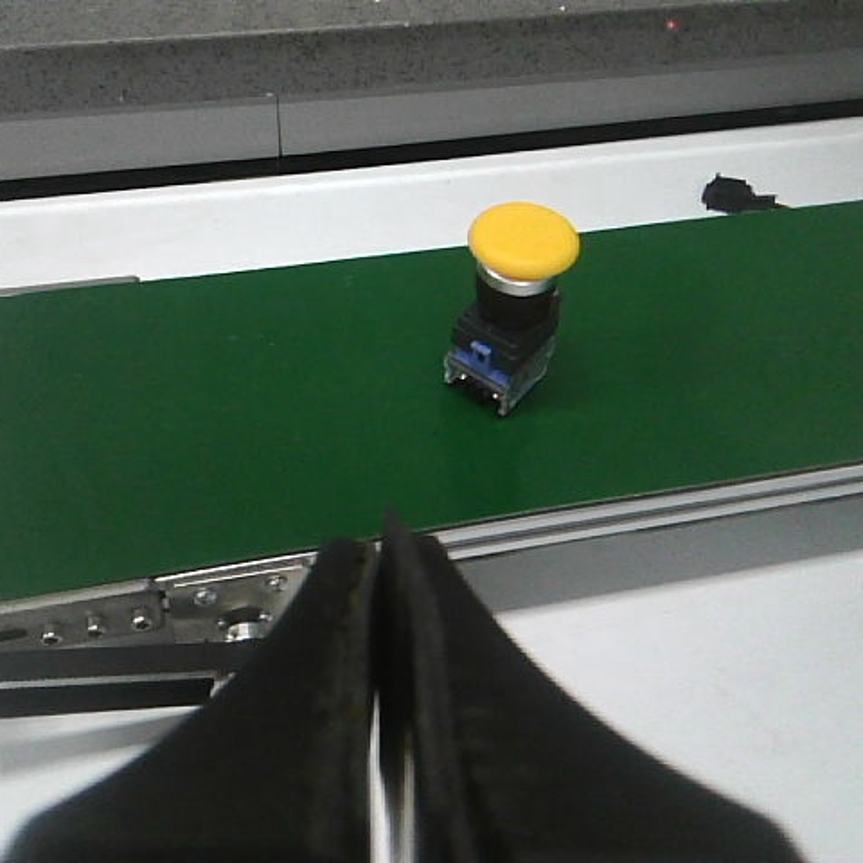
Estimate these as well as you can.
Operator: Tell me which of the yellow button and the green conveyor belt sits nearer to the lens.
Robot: yellow button
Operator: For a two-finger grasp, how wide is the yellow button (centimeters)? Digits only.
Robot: 3.6
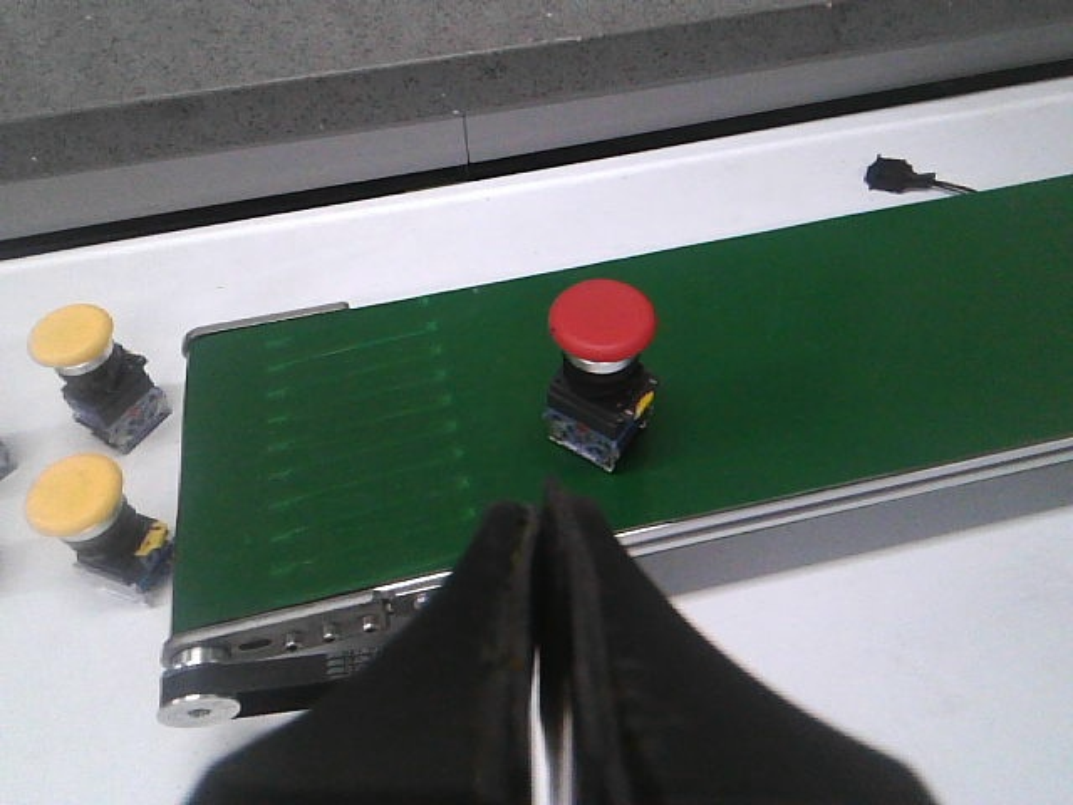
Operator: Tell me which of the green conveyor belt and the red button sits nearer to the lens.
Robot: red button
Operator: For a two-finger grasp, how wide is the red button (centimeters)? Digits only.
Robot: 3.8
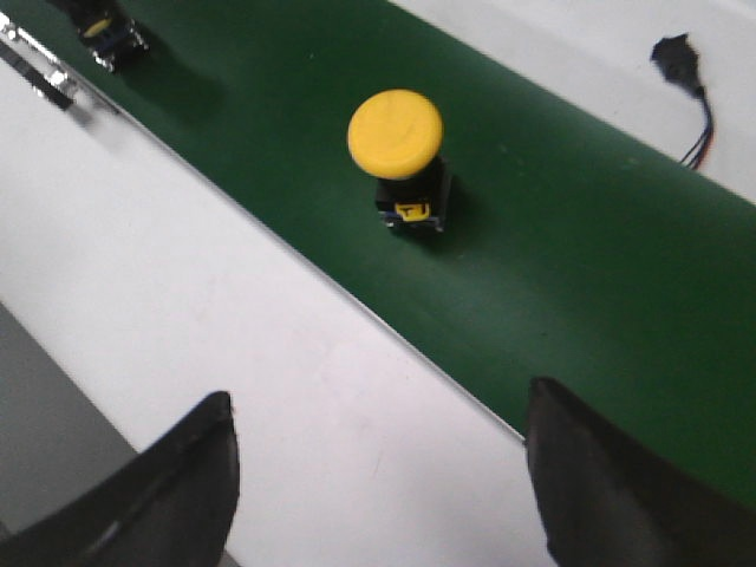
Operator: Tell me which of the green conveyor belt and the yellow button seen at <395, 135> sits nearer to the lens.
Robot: yellow button
